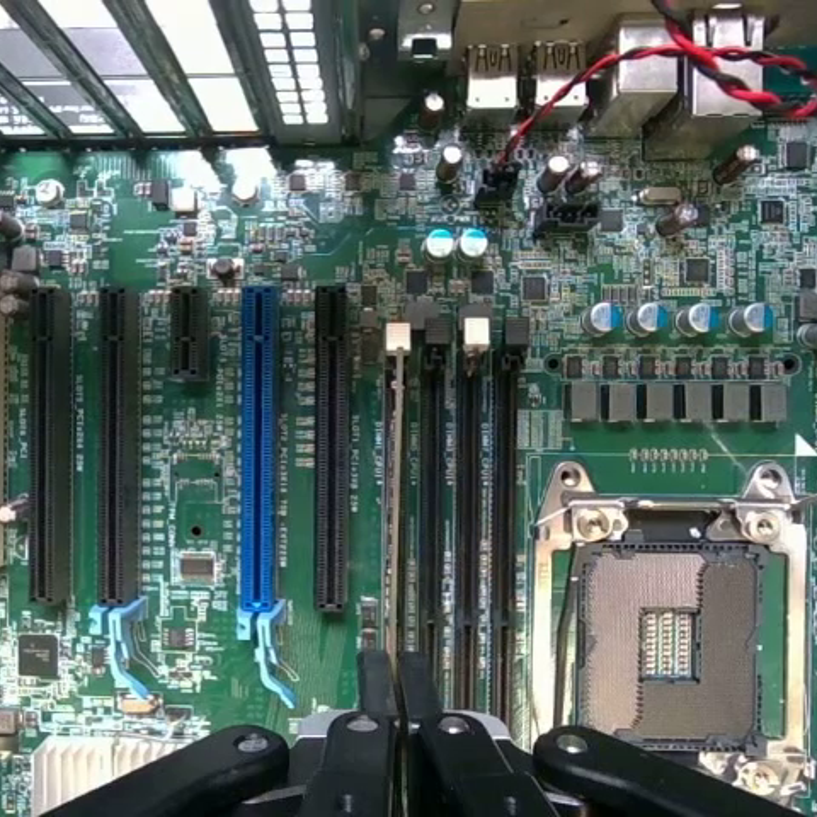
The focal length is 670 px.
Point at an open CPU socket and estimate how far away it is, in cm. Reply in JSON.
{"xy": [668, 637], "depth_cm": 18.9}
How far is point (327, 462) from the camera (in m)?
0.189
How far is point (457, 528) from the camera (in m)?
0.192
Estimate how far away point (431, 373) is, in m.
0.190
